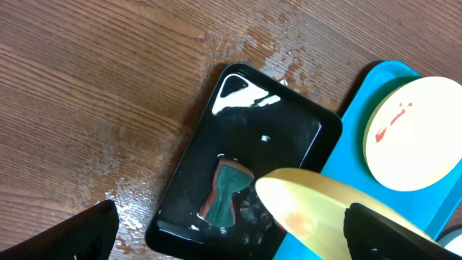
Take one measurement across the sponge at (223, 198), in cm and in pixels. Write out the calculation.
Actual span ≈ 9.7 cm
Edge pixels: (212, 225), (238, 163)
Span in pixels = √((238 - 212)² + (225 - 163)²) = 67 px
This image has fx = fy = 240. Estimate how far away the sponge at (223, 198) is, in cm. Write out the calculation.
Depth = focal length · actual span / span in pixels = 240 · 9.7 / 67 = 34.7 cm
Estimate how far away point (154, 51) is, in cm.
29.9
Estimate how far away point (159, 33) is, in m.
0.296
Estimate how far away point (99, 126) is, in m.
0.304
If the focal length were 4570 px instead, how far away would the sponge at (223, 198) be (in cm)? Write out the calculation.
Depth = focal length · actual span / span in pixels = 4570 · 9.7 / 67 = 661.6 cm
